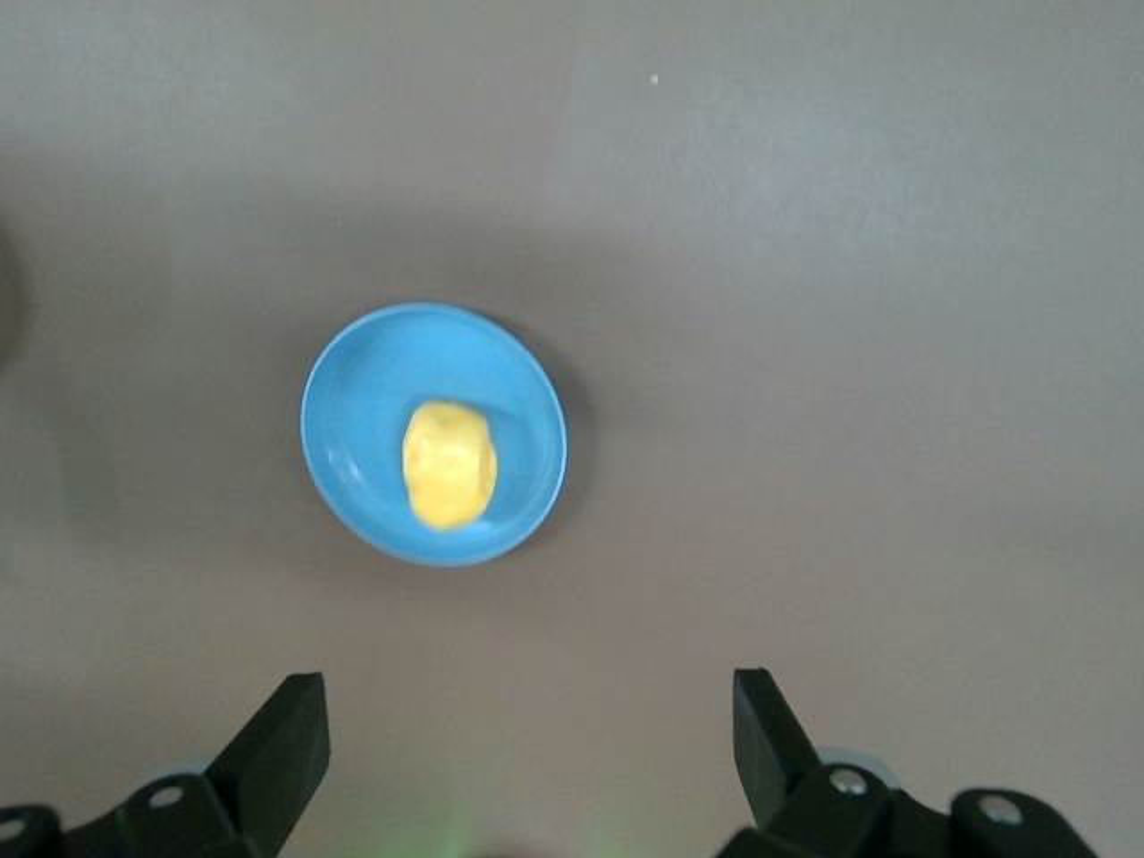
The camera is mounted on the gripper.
End to end, the yellow potato spans about 9.0 cm.
The width across the yellow potato works out to 6.4 cm.
Seen from the camera, the light-blue plate lies at a depth of 51.1 cm.
The z-distance from the camera to the yellow potato is 47.1 cm.
